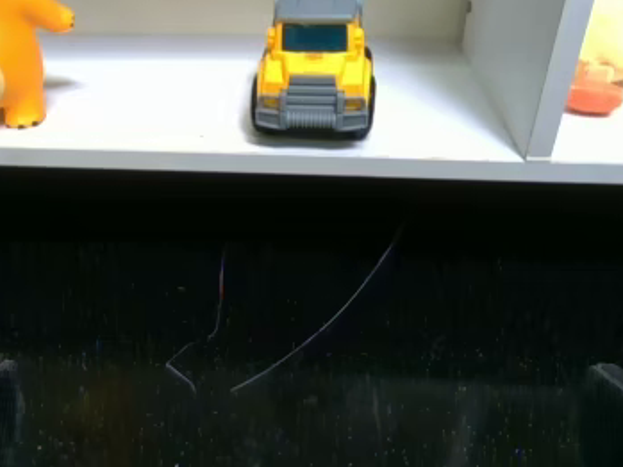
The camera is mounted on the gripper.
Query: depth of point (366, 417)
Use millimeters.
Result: About 278 millimeters.
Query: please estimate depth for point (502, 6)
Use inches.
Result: 13.8 inches, roughly.
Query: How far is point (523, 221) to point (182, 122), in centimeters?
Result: I get 24.9 centimeters.
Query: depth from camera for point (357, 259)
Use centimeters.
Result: That's 37.8 centimeters.
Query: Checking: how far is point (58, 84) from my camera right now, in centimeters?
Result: It's about 37.0 centimeters away.
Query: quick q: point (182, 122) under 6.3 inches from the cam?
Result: No.
